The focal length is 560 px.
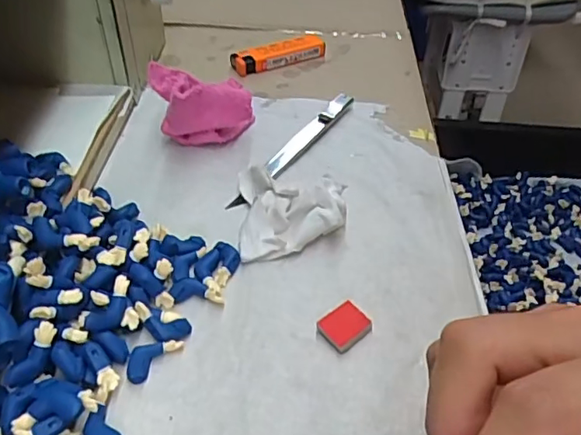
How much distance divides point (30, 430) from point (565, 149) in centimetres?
66.8

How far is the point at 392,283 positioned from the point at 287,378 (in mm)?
79

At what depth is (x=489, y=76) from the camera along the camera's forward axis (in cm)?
125.7

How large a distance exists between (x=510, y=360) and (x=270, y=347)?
139 mm

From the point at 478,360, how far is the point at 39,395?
0.175 metres

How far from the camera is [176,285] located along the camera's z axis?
28.5 centimetres

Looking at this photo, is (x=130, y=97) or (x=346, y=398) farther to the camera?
(x=130, y=97)

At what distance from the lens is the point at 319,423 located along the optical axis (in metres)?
0.240

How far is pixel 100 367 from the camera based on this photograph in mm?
244

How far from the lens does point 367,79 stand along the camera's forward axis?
1.455 feet

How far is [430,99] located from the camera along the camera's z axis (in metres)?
1.506

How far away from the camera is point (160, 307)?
28.2cm

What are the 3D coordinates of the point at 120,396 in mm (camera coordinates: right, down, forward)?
(-75, 79, 248)

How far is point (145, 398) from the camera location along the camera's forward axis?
9.72 inches

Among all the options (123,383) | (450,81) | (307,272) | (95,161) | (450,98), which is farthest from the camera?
(450,98)

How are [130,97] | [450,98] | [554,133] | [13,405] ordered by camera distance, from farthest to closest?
[450,98] → [554,133] → [130,97] → [13,405]

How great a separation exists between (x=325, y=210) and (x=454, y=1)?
97.5cm

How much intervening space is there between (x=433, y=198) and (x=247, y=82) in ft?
0.603

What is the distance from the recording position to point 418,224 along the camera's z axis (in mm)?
330

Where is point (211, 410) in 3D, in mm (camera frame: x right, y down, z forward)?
(-34, 83, 243)

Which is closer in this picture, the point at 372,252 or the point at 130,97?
the point at 372,252

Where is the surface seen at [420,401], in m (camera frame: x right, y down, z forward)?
(0.057, 0.081, 0.247)
